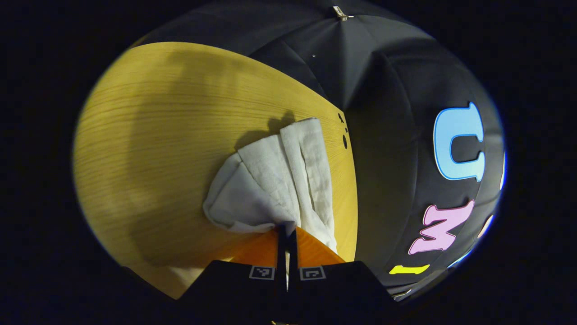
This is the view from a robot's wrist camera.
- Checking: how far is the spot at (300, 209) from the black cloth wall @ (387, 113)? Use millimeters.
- 552 mm.
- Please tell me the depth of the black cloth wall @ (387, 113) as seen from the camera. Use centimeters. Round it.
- 44 cm.
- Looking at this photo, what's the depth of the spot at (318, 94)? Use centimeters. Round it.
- 31 cm.
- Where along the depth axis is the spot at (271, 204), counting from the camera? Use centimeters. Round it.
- 13 cm.
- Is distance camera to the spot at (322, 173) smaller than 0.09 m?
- No.
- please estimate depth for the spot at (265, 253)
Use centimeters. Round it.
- 8 cm.
